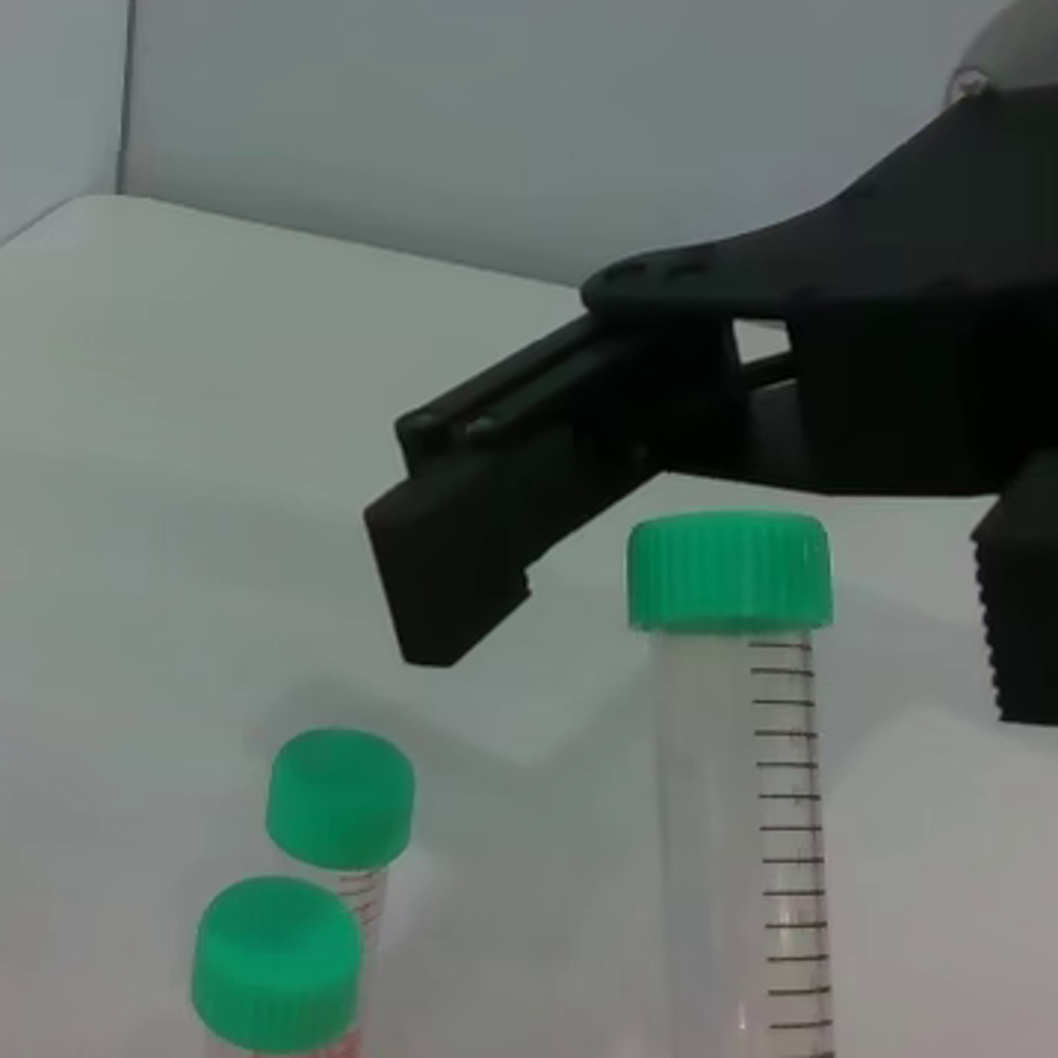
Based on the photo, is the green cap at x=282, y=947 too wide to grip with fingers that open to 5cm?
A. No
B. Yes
A
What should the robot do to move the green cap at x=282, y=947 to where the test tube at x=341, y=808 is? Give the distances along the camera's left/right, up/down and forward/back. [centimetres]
0.8cm to the right; 1.2cm up; 2.9cm forward
